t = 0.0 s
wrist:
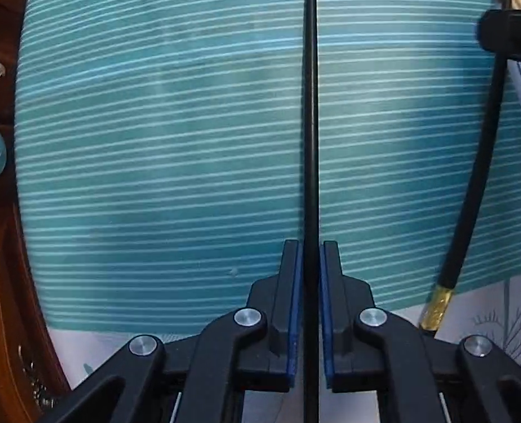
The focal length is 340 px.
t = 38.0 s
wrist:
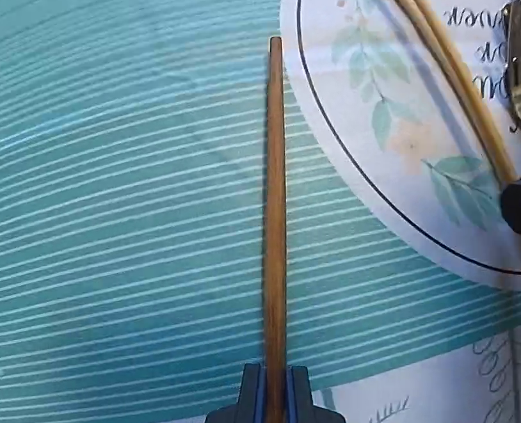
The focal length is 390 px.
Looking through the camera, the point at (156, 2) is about 14.3 centimeters away.
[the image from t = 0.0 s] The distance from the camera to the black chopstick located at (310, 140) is 12.7 centimeters.
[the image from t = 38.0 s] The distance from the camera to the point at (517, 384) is 12.7 centimeters.
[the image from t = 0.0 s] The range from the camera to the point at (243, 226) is 13.5 centimeters.
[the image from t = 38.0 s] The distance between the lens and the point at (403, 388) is 12.6 centimeters.
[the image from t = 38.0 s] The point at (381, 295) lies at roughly 13.0 centimeters from the camera.
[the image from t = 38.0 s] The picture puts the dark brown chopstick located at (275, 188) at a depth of 13.3 centimeters.
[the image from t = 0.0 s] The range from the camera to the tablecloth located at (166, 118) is 13.1 centimeters.
